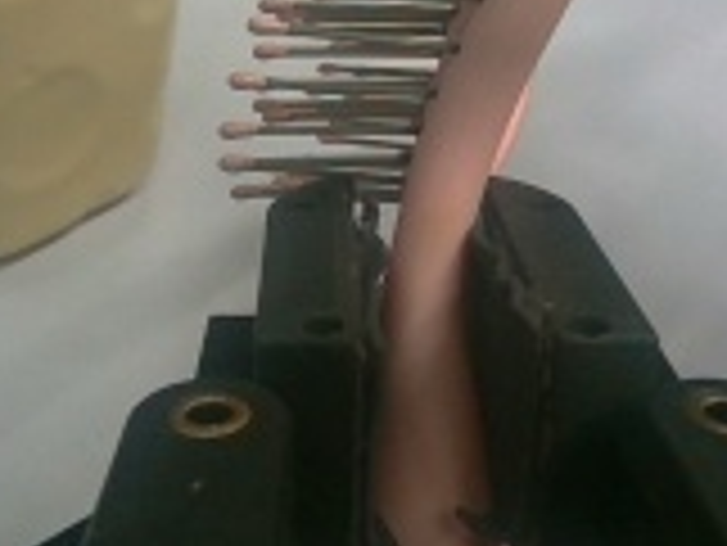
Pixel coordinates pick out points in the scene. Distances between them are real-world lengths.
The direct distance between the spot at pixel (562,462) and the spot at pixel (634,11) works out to 0.439 m.
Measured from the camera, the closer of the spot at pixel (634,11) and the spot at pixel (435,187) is the spot at pixel (435,187).
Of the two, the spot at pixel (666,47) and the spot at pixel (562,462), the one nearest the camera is the spot at pixel (562,462).
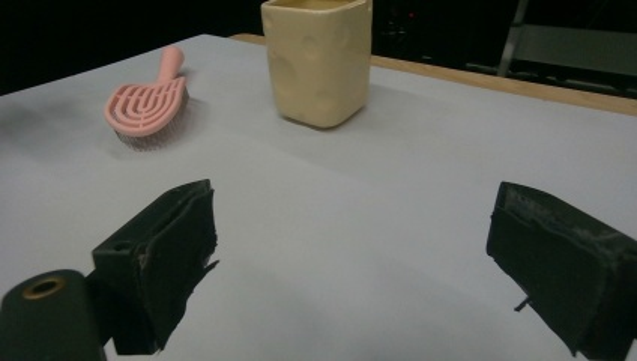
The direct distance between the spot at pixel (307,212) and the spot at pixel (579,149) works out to 0.242 m.
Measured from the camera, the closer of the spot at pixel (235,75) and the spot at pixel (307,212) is the spot at pixel (307,212).
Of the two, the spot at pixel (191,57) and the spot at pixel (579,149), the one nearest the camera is the spot at pixel (579,149).
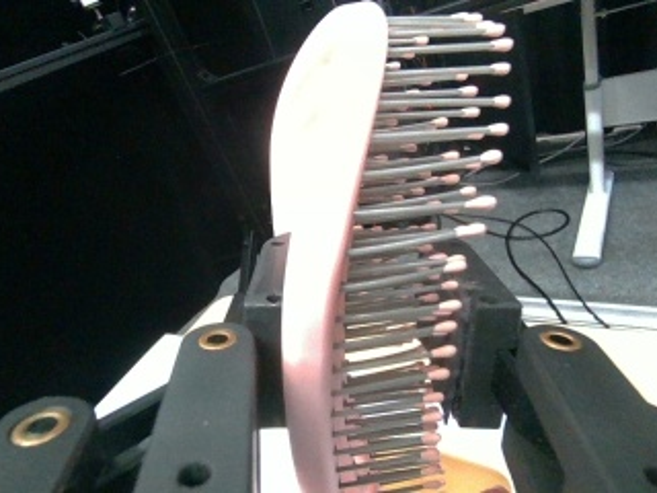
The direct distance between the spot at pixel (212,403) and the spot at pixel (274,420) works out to 0.024 m.
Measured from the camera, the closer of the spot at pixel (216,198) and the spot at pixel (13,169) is the spot at pixel (13,169).
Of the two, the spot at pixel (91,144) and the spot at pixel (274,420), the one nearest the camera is the spot at pixel (274,420).
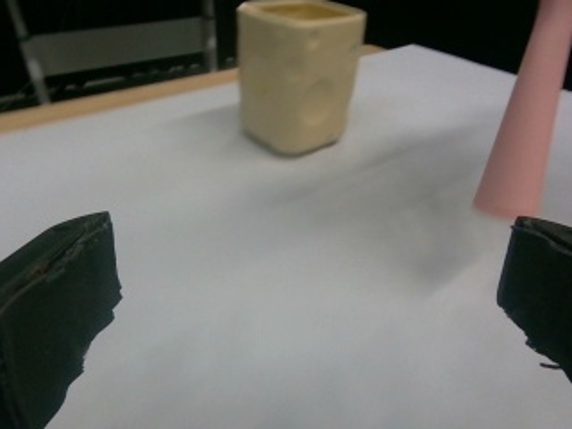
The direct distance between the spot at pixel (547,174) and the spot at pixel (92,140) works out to 0.412 m.
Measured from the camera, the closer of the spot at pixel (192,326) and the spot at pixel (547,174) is the spot at pixel (192,326).
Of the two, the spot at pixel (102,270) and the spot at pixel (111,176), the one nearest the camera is the spot at pixel (102,270).
